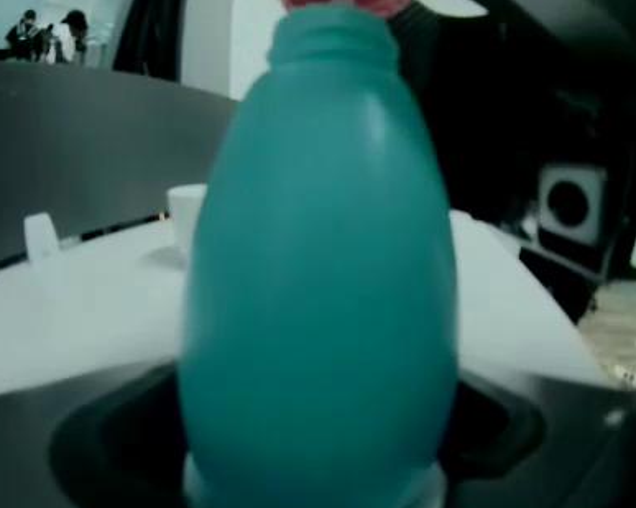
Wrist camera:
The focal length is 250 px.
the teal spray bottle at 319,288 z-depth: 4.8 cm.
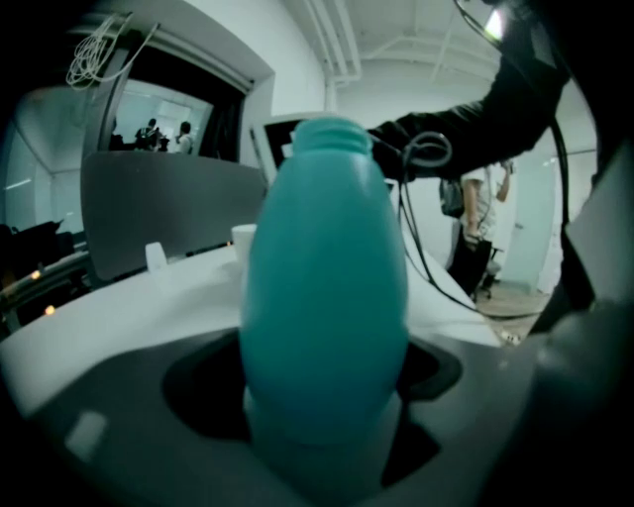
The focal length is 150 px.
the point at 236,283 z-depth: 21.0 cm.
